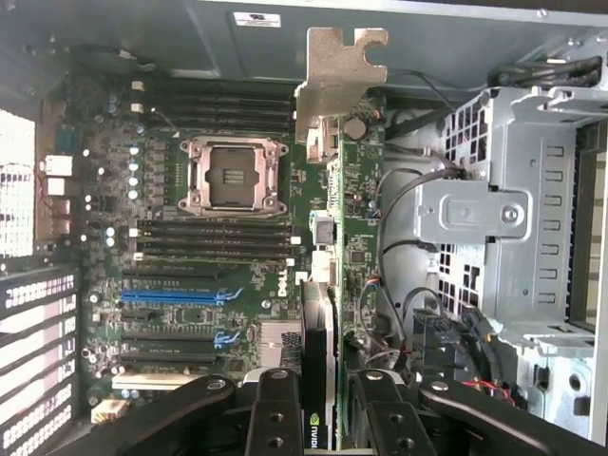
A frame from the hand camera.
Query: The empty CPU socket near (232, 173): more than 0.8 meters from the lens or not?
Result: No.
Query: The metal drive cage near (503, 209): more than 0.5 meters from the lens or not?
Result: No.
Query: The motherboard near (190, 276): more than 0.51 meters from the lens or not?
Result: No.
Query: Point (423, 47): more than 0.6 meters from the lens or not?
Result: No.
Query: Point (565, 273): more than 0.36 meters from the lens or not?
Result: No.
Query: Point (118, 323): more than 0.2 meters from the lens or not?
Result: Yes.
